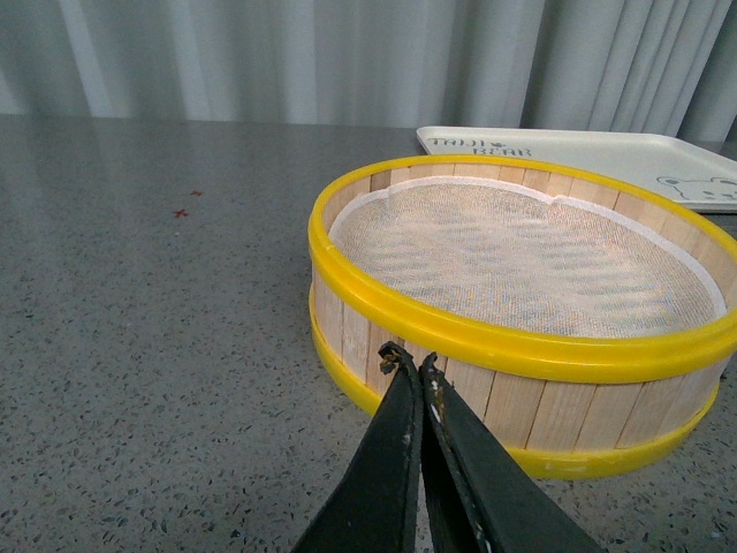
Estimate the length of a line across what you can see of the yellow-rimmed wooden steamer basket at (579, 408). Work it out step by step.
Physical size ≈ 19.0 cm
Edge pixels: (308, 224), (717, 383)
Size in the image = √((717 - 308)² + (383 - 224)²) = 439 px
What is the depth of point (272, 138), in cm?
61.8
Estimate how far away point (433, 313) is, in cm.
16.7
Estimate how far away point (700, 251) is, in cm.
25.2
